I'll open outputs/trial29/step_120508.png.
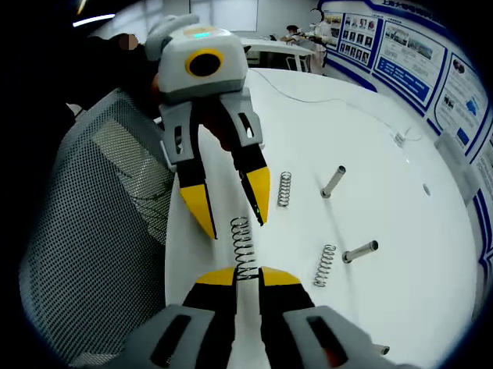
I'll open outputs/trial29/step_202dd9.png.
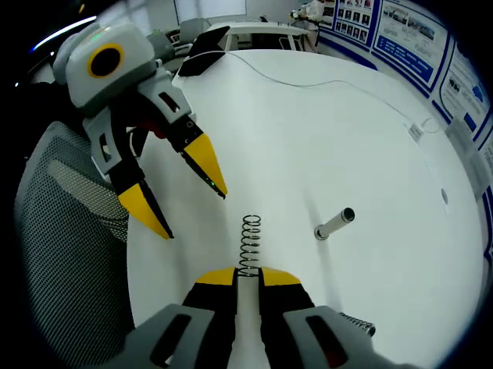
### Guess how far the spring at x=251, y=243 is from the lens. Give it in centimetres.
15.0

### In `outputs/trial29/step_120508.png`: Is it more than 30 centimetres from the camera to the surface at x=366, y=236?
nope

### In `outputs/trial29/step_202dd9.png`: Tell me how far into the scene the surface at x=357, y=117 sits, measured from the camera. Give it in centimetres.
25.1

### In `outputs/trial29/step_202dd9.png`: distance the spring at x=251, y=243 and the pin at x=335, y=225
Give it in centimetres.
7.9

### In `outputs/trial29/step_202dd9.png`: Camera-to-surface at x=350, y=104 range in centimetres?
27.5

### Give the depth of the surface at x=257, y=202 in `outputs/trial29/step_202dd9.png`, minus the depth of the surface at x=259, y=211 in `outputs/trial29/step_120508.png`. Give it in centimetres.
4.0

